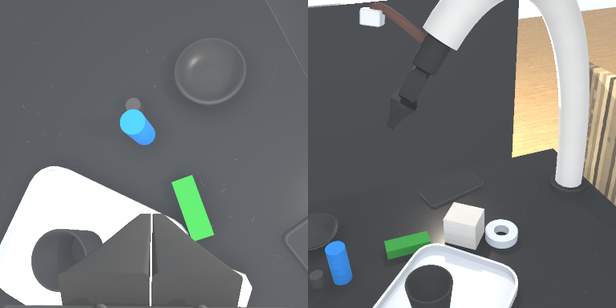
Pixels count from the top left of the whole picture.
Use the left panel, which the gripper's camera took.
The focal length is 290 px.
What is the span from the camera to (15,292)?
0.46 metres

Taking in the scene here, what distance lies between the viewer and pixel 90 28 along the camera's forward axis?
51.8 cm

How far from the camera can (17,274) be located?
1.543 ft

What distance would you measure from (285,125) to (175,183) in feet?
0.62

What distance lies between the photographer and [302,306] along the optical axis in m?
0.39

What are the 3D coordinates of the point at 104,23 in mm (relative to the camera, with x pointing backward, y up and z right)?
(-515, 233, -88)

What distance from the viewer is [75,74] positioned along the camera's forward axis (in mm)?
510

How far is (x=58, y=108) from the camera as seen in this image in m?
0.51

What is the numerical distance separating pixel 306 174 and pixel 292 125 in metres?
0.08

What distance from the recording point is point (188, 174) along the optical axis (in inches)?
17.65

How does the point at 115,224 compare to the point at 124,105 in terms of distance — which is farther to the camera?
the point at 124,105

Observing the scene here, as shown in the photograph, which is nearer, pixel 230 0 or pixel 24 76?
pixel 230 0

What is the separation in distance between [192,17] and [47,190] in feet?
1.25

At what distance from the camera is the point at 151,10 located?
0.50m

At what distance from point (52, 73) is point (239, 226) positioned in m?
0.41

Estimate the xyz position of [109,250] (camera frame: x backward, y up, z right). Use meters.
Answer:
(-0.118, -0.039, -0.018)

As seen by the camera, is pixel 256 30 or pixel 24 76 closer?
pixel 256 30
